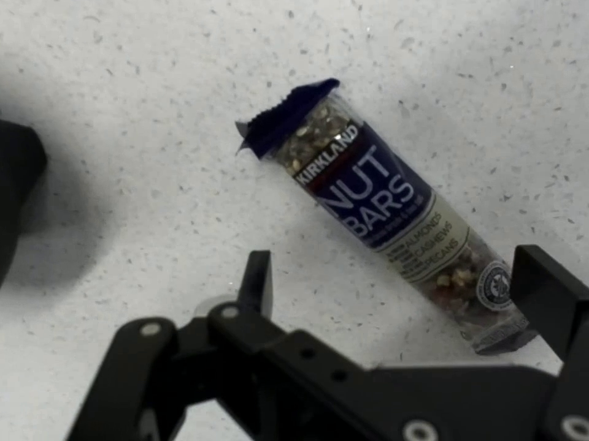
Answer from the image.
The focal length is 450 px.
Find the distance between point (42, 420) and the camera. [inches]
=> 10.8 in.
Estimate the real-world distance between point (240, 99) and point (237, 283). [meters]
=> 0.087 m.
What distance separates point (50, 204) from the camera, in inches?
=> 8.3 in.
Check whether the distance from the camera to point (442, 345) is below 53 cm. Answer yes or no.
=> Yes.
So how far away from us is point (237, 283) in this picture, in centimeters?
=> 21.6 cm.
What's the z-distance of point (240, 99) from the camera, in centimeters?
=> 17.9 cm.
